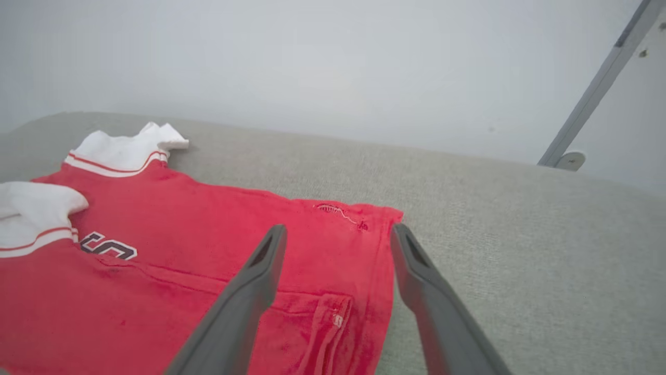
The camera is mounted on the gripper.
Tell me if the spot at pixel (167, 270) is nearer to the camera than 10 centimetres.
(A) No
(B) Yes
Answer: (A) No
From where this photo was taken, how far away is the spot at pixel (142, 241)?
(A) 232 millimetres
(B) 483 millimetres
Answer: (A) 232 millimetres
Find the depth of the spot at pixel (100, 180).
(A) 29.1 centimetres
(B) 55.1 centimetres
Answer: (A) 29.1 centimetres
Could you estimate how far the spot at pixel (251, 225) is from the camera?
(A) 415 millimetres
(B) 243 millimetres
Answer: (B) 243 millimetres
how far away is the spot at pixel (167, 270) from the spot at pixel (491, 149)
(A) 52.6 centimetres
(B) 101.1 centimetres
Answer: (A) 52.6 centimetres
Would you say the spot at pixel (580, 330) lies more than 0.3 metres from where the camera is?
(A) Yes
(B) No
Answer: (B) No
